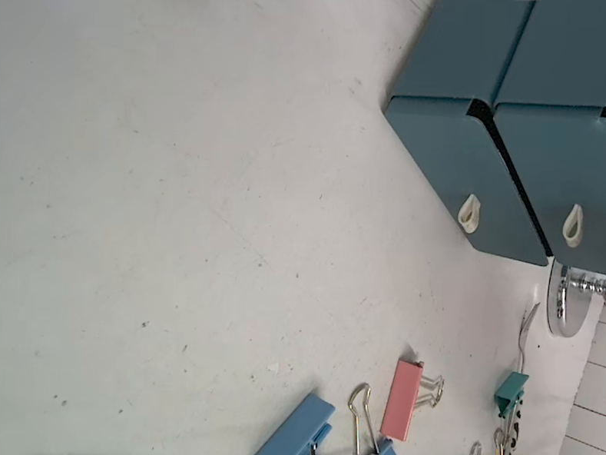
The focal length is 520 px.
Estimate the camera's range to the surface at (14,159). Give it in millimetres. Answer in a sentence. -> In camera coordinates, the surface at (14,159) has a depth of 199mm.
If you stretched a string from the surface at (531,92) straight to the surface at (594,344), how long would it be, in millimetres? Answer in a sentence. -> From the surface at (531,92) to the surface at (594,344) it is 797mm.
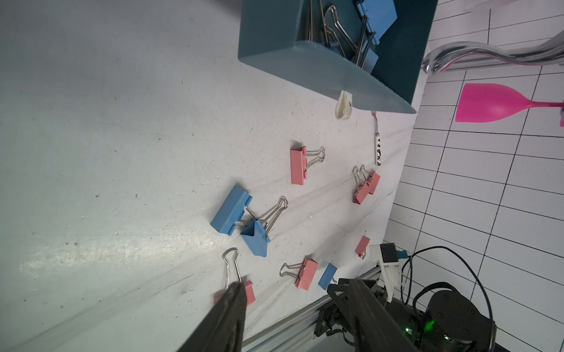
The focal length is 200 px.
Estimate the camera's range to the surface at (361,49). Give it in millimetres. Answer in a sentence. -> In camera coordinates, the surface at (361,49) has a depth of 210mm.
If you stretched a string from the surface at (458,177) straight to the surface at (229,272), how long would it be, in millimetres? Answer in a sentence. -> From the surface at (458,177) to the surface at (229,272) it is 745mm.
